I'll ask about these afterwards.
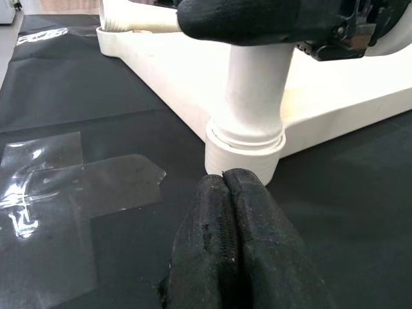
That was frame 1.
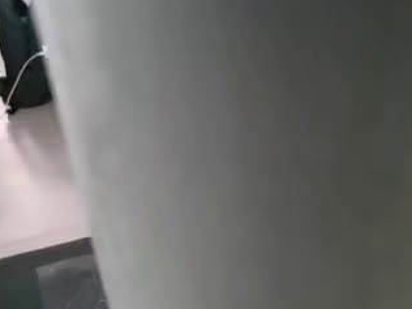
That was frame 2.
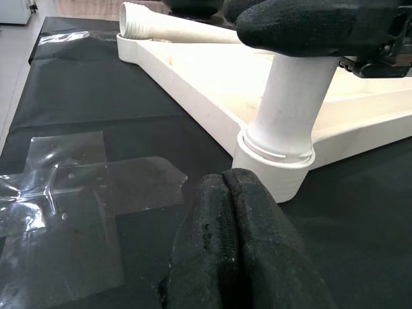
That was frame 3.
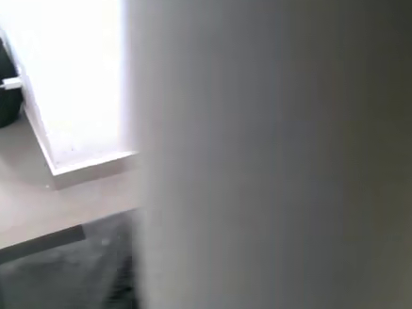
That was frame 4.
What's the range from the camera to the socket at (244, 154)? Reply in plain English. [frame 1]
Along the camera's viewing axis, the socket at (244, 154) is 4.9in out.

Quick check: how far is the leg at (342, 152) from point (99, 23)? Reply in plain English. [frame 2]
The leg at (342, 152) and point (99, 23) sit about 0.9in from each other.

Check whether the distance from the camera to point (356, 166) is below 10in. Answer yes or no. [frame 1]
Yes.

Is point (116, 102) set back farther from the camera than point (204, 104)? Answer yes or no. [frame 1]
Yes.

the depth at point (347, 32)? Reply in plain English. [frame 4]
Seen from the camera, point (347, 32) lies at a depth of 1.7in.

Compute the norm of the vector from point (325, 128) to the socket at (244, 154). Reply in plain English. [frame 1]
The estimated distance from the socket at (244, 154) to point (325, 128) is 4.3in.

